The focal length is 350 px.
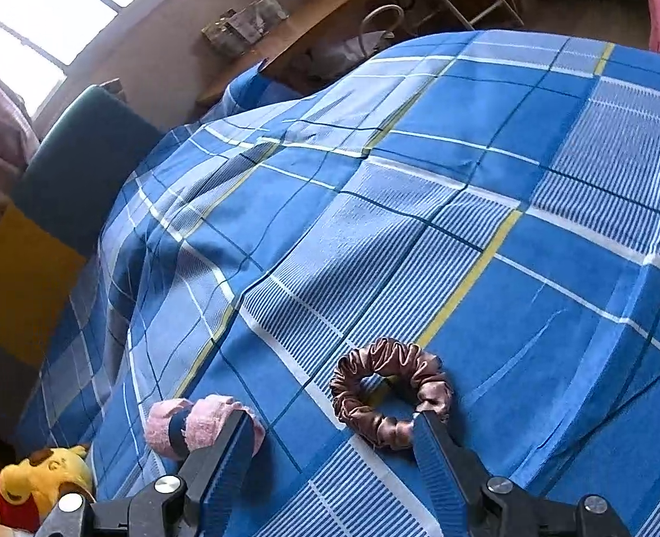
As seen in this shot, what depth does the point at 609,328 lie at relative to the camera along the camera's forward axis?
125mm

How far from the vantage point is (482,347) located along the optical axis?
6.51 inches

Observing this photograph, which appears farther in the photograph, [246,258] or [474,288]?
[246,258]

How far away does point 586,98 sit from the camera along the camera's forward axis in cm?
19.8

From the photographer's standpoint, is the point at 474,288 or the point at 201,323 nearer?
the point at 474,288

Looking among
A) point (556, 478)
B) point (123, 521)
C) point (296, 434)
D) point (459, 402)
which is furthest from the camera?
point (296, 434)

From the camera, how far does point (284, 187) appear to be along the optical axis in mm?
362

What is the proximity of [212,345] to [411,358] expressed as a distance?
196mm

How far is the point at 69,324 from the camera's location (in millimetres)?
654

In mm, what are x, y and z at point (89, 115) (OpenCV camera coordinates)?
(-617, -431, 683)

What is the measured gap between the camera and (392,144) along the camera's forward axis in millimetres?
295

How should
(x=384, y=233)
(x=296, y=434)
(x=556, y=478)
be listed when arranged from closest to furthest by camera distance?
(x=556, y=478)
(x=296, y=434)
(x=384, y=233)

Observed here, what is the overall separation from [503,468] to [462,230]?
0.466 feet

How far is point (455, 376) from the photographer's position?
0.545 ft

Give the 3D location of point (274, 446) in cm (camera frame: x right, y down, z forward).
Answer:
(-3.8, 11.9, 20.9)

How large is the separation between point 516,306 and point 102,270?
2.196ft

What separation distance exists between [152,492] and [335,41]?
3.175 feet

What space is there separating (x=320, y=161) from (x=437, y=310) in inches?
8.44

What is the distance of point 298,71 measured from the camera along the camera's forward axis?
73.6 cm

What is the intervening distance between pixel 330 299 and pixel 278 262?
75 millimetres

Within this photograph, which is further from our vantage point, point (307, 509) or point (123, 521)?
point (307, 509)

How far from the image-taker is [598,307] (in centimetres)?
13.6

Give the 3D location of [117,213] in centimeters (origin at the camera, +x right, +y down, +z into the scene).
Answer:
(-43.8, -13.0, 61.9)
